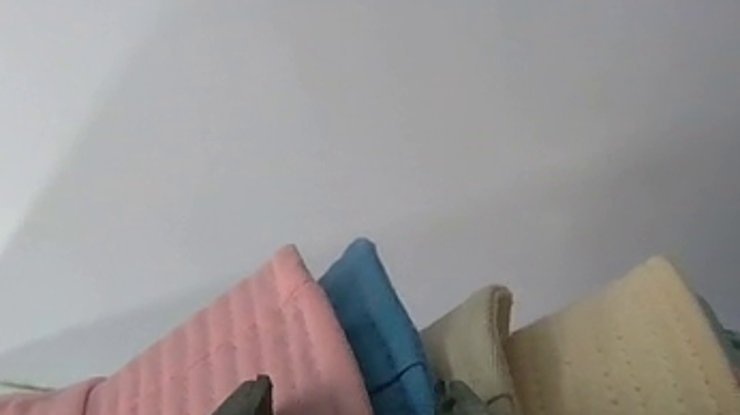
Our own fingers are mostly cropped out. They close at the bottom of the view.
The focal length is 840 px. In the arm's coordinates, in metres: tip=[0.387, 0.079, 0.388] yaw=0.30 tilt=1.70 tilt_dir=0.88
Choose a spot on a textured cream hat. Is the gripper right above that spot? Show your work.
Textured cream hat: pixel (617, 386)
Where the gripper would land: (364, 411)
Error right in the picture ≈ 0.013 m
Error up in the picture ≈ 0.017 m
Picture right, in the arm's axes = (cos(yaw), sin(yaw)) = (cos(0.30), sin(0.30)) = (0.955, 0.296)
Picture up, in the arm's axes = (-sin(yaw), cos(yaw)) = (-0.296, 0.955)
Move = error right × picture right + error up × picture up = 0.013 × (0.955, 0.296) + 0.017 × (-0.296, 0.955) = (0.007, 0.020) m
New position = tip + move = (0.387, 0.079) + (0.007, 0.020) = (0.394, 0.099) m
Distance to move = √(0.007² + 0.020²) = 0.021 m
Lined up (within 0.02 m)? 0.021 ≥ 0.02, so no
